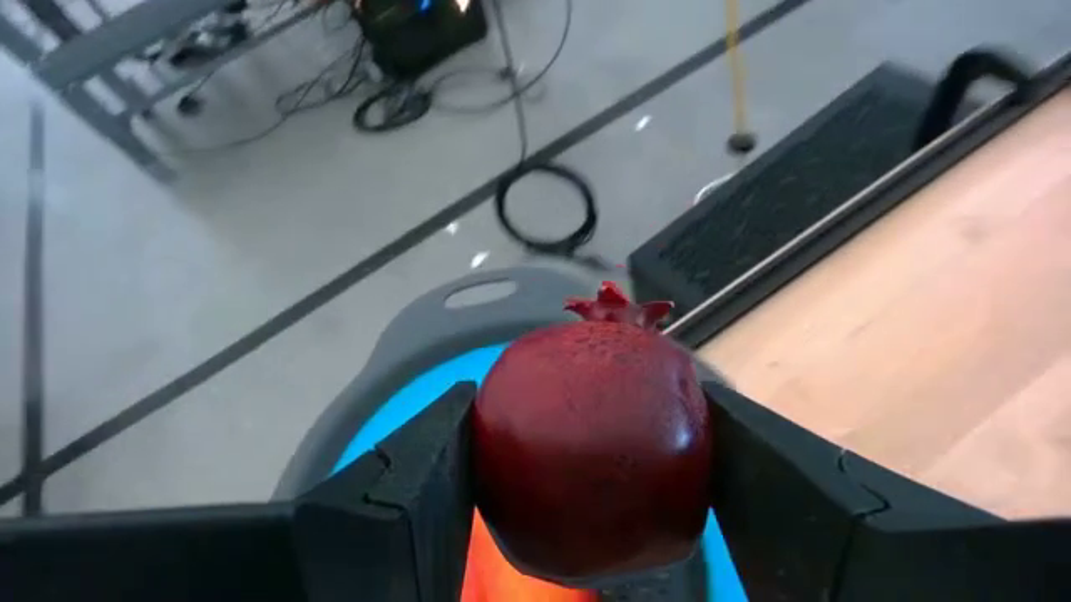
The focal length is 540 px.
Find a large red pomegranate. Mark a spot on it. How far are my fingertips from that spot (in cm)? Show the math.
Where the fingertips would meet: at (590, 401), depth ≈ 11.0 cm
Large red pomegranate: at (593, 445), depth ≈ 7.9 cm
Forward = object depth - fingertip depth = 7.9 - 11.0 = -3.1 cm
Right of the fingertips ≈ -0.2 cm
Down from the fingertips ≈ 0.1 cm
Total distance = √(forward² + right² + down²) = √((-3.1)² + (-0.2)² + 0.1²) = 3.1 cm
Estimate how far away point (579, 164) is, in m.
1.78
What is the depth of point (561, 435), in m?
0.08
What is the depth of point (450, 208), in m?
1.80
